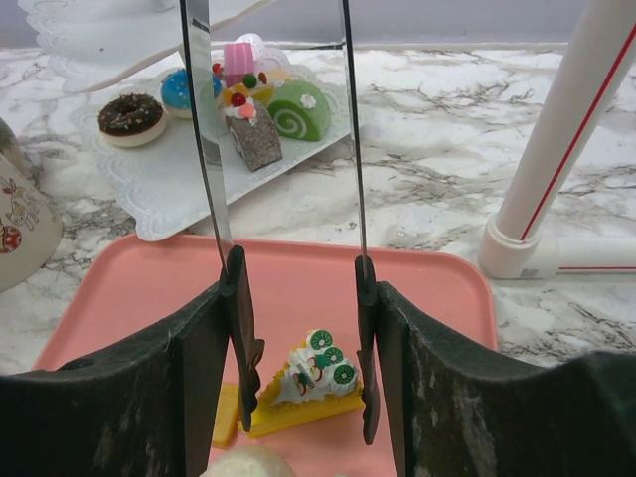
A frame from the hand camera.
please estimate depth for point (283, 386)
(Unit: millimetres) I'd estimate 208 mm.
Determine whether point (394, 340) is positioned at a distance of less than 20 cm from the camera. yep
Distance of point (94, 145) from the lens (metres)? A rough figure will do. It's 0.40 m away.
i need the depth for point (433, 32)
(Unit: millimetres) 494 mm, roughly.
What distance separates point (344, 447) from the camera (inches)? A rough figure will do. It's roughly 9 in from the lens.
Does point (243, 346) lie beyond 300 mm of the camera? nope
